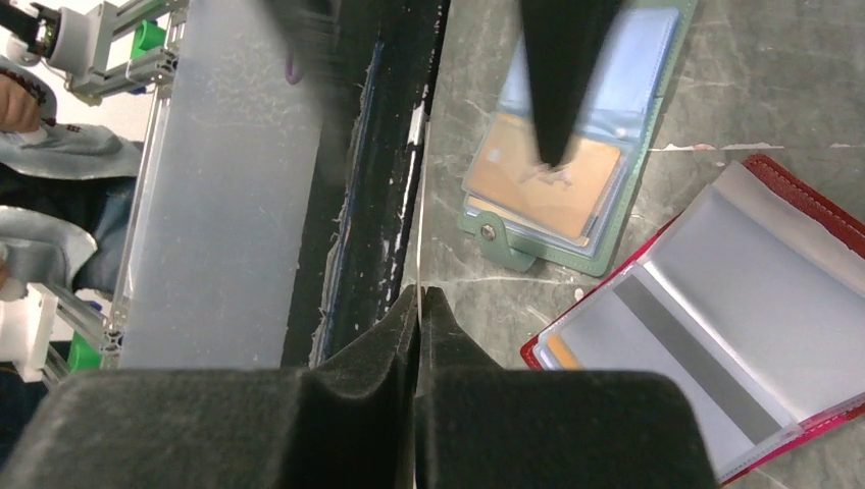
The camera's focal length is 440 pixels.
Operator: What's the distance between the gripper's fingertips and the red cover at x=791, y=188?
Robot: Roughly 6.8 inches.
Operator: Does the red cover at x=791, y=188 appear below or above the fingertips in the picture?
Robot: Above.
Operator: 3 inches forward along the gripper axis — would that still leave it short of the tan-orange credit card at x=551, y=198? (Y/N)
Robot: Y.
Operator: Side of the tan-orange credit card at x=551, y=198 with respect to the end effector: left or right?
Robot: Right.
